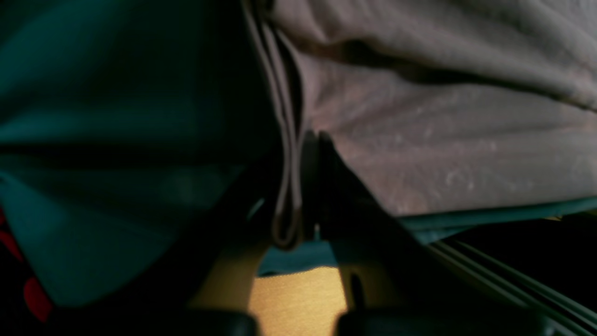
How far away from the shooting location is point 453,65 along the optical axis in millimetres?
141

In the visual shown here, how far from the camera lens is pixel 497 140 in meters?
0.167

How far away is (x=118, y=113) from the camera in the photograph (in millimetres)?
103

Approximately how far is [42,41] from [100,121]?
0.036 m

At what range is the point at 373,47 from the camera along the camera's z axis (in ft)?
0.418

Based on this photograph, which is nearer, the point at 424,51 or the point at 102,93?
the point at 102,93

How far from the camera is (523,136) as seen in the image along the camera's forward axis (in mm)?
173

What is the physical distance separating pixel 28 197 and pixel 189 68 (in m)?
0.086

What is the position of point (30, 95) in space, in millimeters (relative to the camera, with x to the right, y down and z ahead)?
(-111, -31, 101)

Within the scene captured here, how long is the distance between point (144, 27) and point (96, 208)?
78mm

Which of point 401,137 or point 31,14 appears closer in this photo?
point 31,14

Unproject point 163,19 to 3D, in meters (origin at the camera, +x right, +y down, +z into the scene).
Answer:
(-0.056, -0.060, 0.100)

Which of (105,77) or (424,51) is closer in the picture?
(105,77)

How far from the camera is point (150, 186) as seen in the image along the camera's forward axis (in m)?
0.113

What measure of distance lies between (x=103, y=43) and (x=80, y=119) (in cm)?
3.1

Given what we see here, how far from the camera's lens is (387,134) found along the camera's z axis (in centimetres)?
14.1

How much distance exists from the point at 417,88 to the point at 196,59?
0.115 metres

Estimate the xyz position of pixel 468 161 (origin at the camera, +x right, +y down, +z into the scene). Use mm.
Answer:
(105, -6, 161)

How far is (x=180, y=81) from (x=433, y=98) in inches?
5.28

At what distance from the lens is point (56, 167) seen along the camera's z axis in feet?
0.345

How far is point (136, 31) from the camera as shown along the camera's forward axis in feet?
0.323
